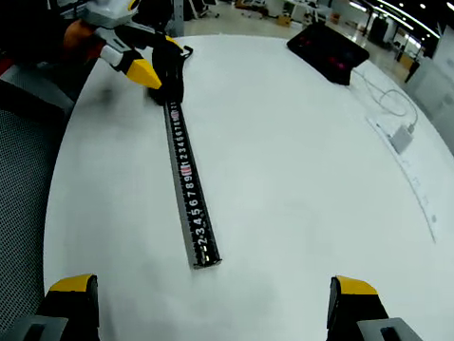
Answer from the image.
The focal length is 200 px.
**Question:** From this photo, how wide is the tape measure, in meters? Just the number.
**Answer:** 0.024

**Question:** What depth does the camera see the tape measure at, in meters? Just the number.
**Answer:** 0.165

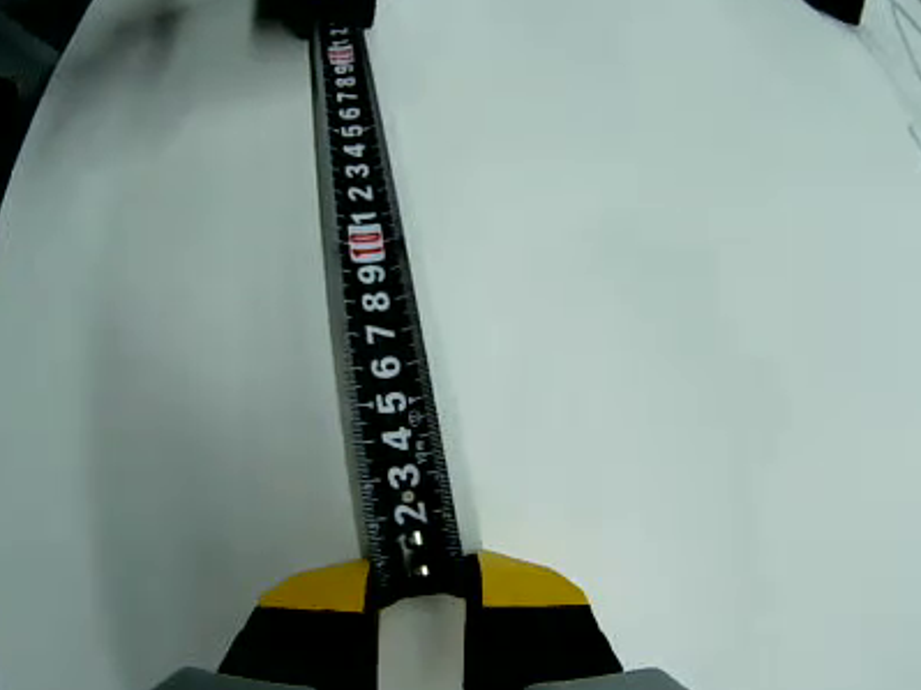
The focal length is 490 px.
**Question:** What depth does the camera see the tape measure at, in meters? Just the number.
**Answer:** 0.110

